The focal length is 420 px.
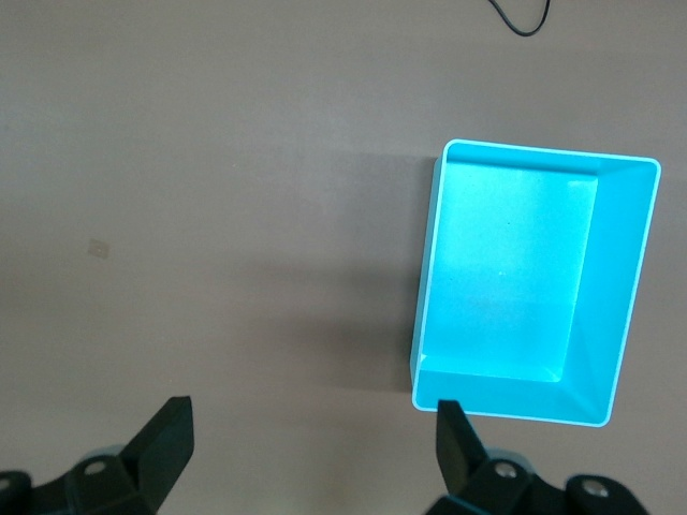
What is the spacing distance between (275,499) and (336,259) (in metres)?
0.388

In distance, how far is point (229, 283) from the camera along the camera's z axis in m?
0.589

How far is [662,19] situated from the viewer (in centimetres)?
52.9

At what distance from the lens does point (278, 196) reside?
57.0 cm

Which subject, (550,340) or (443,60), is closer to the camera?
(443,60)

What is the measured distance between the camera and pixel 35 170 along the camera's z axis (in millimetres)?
573

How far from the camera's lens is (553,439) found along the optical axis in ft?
2.004

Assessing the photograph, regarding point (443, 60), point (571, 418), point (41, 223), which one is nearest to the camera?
point (571, 418)

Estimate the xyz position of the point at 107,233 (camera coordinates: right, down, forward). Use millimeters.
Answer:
(-337, -37, 584)

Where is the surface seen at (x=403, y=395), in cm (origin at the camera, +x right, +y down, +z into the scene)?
(8.3, 19.9, 60.7)

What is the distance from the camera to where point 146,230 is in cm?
58.1

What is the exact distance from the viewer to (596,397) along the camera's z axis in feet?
1.695

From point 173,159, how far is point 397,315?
37.9 cm

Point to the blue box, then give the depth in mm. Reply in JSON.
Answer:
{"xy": [618, 302], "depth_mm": 490}

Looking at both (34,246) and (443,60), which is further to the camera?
(34,246)

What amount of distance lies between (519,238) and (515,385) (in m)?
0.204

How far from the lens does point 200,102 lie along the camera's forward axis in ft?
1.823

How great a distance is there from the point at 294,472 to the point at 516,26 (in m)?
0.702
